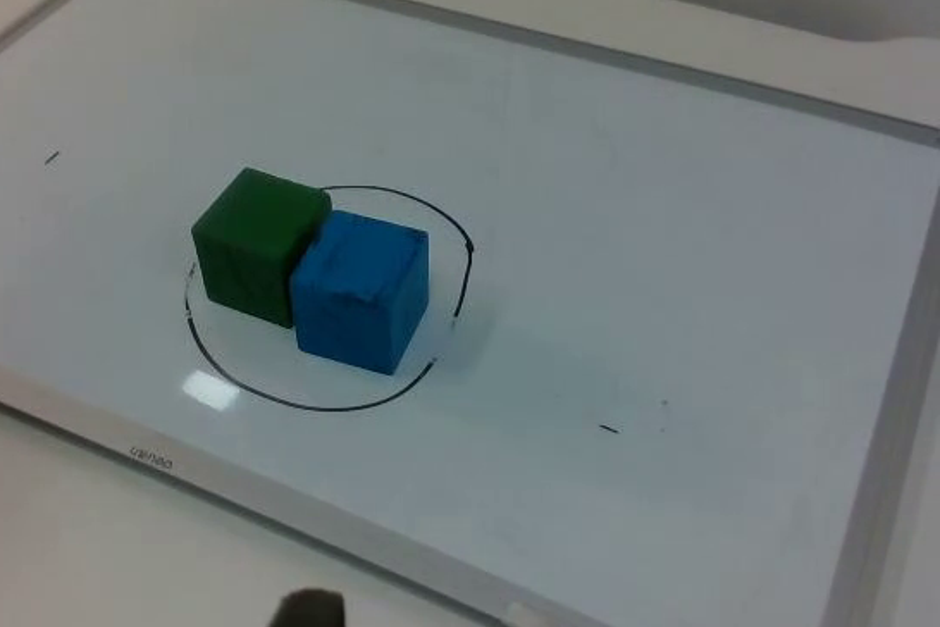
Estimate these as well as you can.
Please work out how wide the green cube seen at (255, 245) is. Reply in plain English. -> The green cube seen at (255, 245) has a width of 53 mm.
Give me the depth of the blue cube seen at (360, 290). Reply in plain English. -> Along the camera's viewing axis, the blue cube seen at (360, 290) is 453 mm out.
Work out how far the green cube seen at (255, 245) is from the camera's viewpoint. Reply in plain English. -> The green cube seen at (255, 245) lies at roughly 477 mm from the camera.
